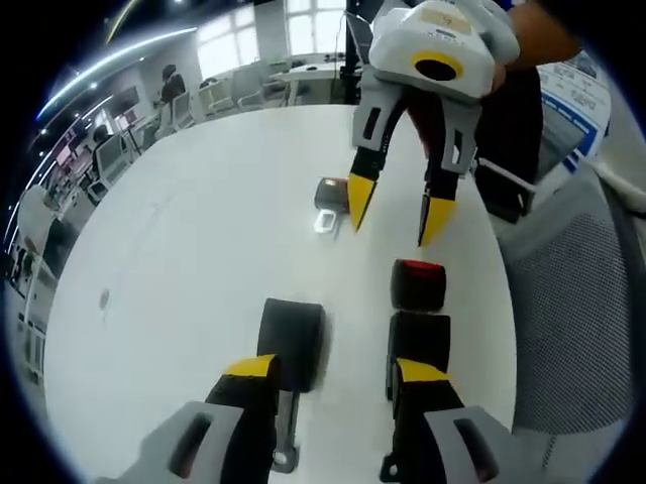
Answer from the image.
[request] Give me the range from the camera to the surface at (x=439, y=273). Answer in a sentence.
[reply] The camera is separated from the surface at (x=439, y=273) by 6.9in.
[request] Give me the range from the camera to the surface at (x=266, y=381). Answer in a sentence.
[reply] The camera is separated from the surface at (x=266, y=381) by 3.1in.
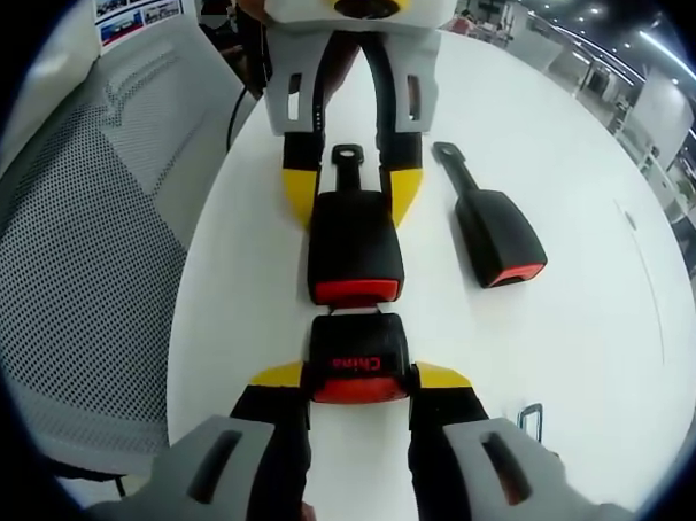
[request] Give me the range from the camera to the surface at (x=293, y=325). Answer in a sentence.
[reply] The camera is separated from the surface at (x=293, y=325) by 5.6in.
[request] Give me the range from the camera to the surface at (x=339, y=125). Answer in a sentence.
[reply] The camera is separated from the surface at (x=339, y=125) by 9.6in.
